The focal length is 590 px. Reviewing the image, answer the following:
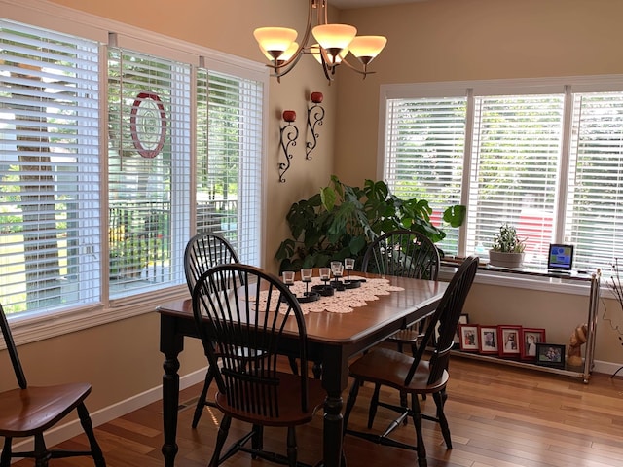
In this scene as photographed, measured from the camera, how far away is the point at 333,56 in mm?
2666

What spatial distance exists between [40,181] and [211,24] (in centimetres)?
158

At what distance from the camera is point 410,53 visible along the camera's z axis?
4.99 metres

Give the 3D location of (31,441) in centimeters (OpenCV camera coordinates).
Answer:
(-133, 99, 282)

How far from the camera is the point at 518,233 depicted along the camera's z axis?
15.4ft

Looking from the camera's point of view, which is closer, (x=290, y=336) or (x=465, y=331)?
(x=290, y=336)

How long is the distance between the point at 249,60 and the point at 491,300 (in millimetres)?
2605

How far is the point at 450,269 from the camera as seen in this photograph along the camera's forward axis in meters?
4.77

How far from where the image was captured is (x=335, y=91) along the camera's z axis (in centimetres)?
534

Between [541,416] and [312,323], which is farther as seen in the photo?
[541,416]

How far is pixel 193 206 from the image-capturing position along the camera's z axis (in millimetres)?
3795

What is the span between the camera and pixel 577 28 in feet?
14.2

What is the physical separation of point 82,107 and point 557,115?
3.37 meters

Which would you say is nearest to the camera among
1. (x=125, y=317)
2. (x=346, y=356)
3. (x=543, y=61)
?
(x=346, y=356)

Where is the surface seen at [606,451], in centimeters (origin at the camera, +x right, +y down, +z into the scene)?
(153, 113, 309)

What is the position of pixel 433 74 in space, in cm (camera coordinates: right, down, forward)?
(101, -131, 490)

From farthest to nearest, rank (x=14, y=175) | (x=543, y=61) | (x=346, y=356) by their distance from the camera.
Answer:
(x=543, y=61)
(x=14, y=175)
(x=346, y=356)

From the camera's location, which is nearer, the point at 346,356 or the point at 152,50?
the point at 346,356

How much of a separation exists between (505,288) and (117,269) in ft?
9.63

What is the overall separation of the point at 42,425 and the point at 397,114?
151 inches

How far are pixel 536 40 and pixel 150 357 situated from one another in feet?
11.7

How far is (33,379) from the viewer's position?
284 centimetres

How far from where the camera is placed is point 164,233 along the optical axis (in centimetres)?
363
